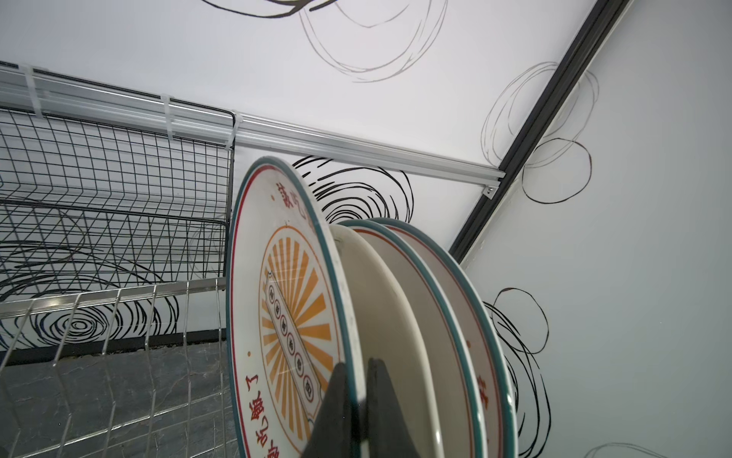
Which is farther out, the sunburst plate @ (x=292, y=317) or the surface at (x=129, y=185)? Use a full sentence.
Between the sunburst plate @ (x=292, y=317) and the surface at (x=129, y=185), the object deeper in the scene is the surface at (x=129, y=185).
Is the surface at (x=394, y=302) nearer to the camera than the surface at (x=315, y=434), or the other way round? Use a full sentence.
Of the surface at (x=394, y=302) and the surface at (x=315, y=434), the one nearer the lens is the surface at (x=315, y=434).
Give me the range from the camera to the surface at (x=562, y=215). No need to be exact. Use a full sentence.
The distance from the camera to the surface at (x=562, y=215) is 18 inches.
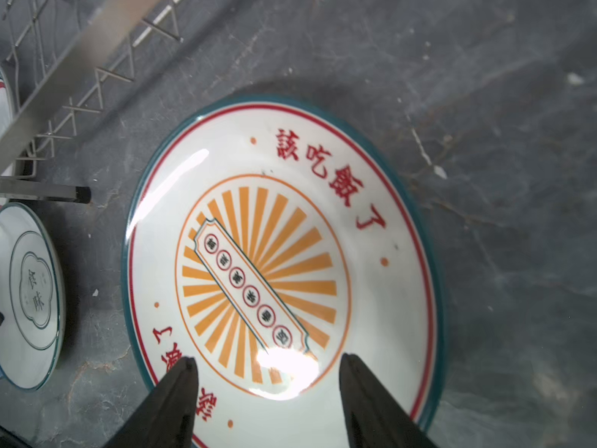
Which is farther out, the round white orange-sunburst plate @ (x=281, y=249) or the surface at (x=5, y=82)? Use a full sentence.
Between the round white orange-sunburst plate @ (x=281, y=249) and the surface at (x=5, y=82), the object deeper in the scene is the surface at (x=5, y=82).
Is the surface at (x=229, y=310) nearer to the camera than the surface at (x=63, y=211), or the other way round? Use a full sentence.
Of the surface at (x=229, y=310) and the surface at (x=63, y=211), the one nearer the lens is the surface at (x=229, y=310).
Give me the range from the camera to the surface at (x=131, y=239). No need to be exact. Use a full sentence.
The distance from the camera to the surface at (x=131, y=239) is 7 inches.
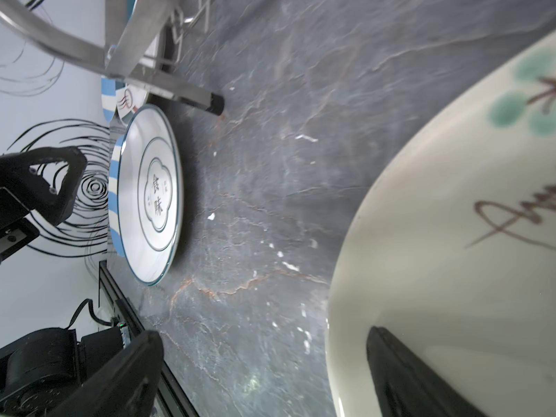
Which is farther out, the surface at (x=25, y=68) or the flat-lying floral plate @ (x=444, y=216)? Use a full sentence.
Between the surface at (x=25, y=68) and the flat-lying floral plate @ (x=444, y=216), the object deeper in the scene is the surface at (x=25, y=68).
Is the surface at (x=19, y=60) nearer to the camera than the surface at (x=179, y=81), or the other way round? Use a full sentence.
Of the surface at (x=19, y=60) and the surface at (x=179, y=81), the one nearer the lens is the surface at (x=179, y=81).
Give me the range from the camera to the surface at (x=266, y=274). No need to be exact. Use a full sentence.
The distance from the camera to the surface at (x=266, y=274) is 6 inches.
